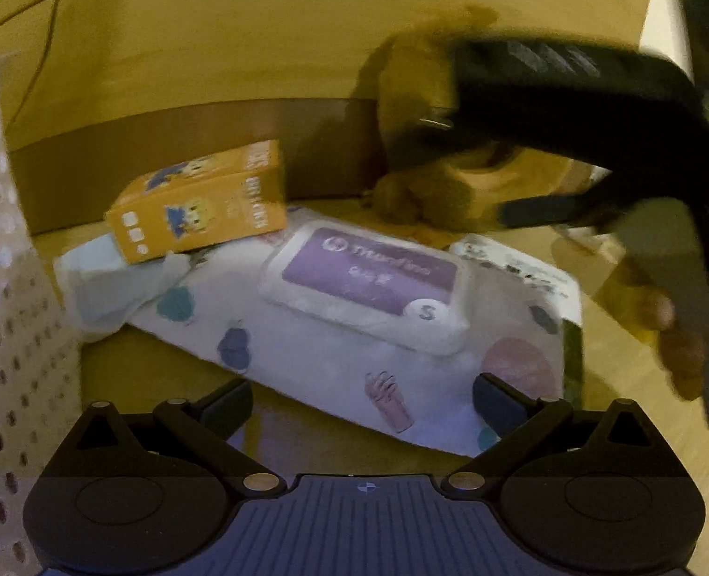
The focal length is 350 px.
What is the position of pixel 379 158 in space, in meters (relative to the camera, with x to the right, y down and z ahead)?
(0.020, -0.106, 0.270)

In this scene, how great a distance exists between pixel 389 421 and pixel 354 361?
0.108 ft

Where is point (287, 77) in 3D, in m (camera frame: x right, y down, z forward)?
(-0.047, -0.146, 0.206)

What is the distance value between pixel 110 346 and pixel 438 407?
179 millimetres

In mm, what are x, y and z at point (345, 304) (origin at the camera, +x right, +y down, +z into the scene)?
(-4, 8, 174)

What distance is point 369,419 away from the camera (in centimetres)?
14.6

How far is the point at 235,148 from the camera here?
219mm

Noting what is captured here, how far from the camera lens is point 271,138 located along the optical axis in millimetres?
236

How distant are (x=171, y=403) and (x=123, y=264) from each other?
0.506 ft

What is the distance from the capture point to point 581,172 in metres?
0.319

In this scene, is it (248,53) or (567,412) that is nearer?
(567,412)

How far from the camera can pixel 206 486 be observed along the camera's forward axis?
0.179 feet

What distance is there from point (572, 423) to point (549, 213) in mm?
146

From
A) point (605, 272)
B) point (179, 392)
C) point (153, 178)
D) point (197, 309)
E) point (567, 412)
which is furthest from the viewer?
point (605, 272)

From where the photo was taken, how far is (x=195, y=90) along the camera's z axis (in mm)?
194

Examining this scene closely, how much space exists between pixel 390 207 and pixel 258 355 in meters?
0.151

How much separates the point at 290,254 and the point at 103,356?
126 mm

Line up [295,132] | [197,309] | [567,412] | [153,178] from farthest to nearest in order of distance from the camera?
[295,132] > [153,178] > [197,309] > [567,412]

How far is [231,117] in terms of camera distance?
0.711 feet

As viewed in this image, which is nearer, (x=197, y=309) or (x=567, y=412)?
(x=567, y=412)

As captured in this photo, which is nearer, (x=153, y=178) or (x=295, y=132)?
(x=153, y=178)

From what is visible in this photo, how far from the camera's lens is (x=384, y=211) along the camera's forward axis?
0.854 ft

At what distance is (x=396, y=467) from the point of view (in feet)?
0.452
